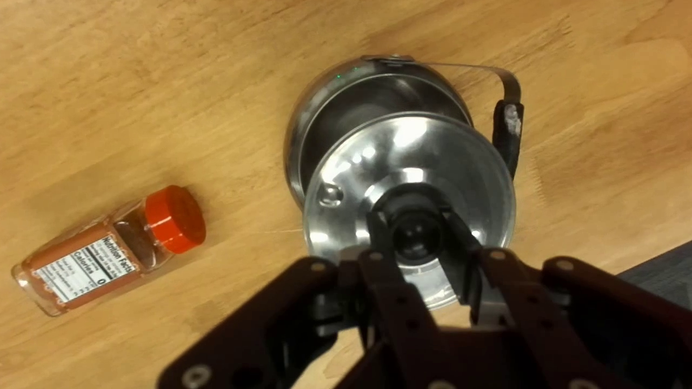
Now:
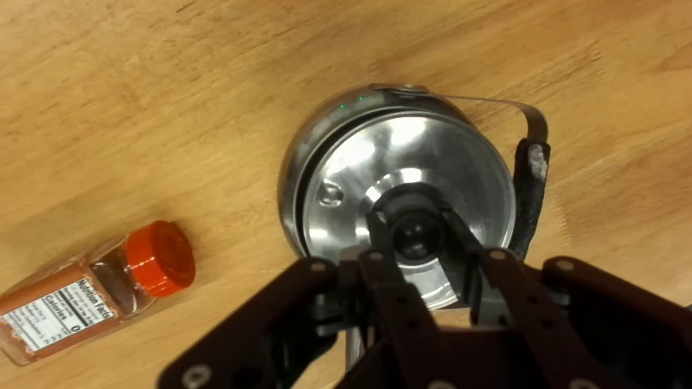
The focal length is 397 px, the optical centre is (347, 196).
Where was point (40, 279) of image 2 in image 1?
[68, 237]
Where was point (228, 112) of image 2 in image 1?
[233, 84]
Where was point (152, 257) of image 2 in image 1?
[169, 216]
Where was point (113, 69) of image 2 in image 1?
[126, 45]
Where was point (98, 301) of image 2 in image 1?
[121, 256]
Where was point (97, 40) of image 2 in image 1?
[110, 18]
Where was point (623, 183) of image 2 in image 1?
[592, 147]
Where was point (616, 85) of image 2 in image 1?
[585, 56]
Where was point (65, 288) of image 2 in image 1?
[91, 245]
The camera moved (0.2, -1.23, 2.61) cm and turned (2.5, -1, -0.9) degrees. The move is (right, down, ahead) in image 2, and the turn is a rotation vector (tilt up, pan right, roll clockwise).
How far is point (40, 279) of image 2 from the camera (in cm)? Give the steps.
Match in image 1: (68, 237)
Lens distortion: small
With the camera's turn undone = (68, 237) rotated by (-2.5, 1, 0.9) degrees = (76, 250)
Parallax in x = 76 - 40 = 36 px
Pixels from centre = 76 - 347 = -271 px
Depth = (focal length * move right - pixels from centre * move ahead) / parallax = (397 * 0.2 - (-271) * 2.61) / 36 = (79.4 - (-707.31)) / 36 = 786.71 / 36 = 21.9 cm
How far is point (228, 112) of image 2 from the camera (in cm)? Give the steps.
Match in image 1: (233, 84)
Lens distortion: small
With the camera's turn undone = (233, 84) rotated by (-2.5, 1, 0.9) degrees = (243, 101)
Parallax in x = 243 - 228 = 15 px
Pixels from centre = 243 - 347 = -104 px
Depth = (focal length * move right - pixels from centre * move ahead) / parallax = (397 * 0.2 - (-104) * 2.61) / 15 = (79.4 - (-271.44)) / 15 = 350.84 / 15 = 23.4 cm
